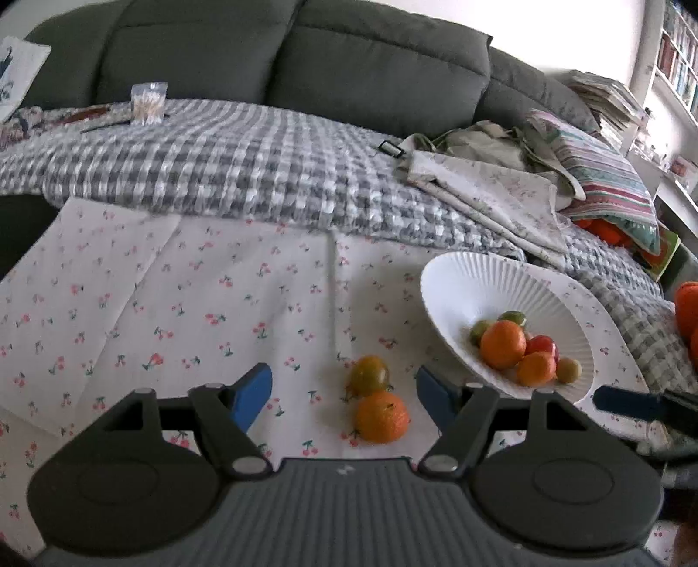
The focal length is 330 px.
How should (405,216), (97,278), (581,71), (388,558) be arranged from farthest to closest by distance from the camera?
1. (581,71)
2. (405,216)
3. (97,278)
4. (388,558)

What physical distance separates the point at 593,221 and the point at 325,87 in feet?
2.57

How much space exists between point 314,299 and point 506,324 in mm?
180

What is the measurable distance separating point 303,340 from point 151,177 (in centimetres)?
30.1

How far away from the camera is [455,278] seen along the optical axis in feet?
1.13

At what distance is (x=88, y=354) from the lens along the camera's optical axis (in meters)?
0.20

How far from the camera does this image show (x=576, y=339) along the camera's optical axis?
0.30 m

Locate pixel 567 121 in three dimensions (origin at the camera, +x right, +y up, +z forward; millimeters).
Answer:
(770, 594, 813)

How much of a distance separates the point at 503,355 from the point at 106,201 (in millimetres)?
501

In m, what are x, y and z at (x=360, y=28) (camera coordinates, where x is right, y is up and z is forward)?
(0.043, 0.751, 0.698)

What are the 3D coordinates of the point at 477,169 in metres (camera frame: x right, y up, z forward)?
(0.264, 0.246, 0.581)

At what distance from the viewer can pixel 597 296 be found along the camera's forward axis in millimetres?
412

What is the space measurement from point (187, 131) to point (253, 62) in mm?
478

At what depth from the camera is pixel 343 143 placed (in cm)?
57.9

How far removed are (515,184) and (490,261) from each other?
299 millimetres

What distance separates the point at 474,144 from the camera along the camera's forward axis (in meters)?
0.66

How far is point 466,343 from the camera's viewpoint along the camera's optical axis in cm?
28.3

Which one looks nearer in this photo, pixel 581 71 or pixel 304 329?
pixel 304 329

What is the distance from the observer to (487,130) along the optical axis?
71.5 cm

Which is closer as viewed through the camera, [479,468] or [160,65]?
[479,468]

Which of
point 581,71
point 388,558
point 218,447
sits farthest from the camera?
point 581,71

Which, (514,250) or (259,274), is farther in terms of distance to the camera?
(514,250)

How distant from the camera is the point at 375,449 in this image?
20.8cm
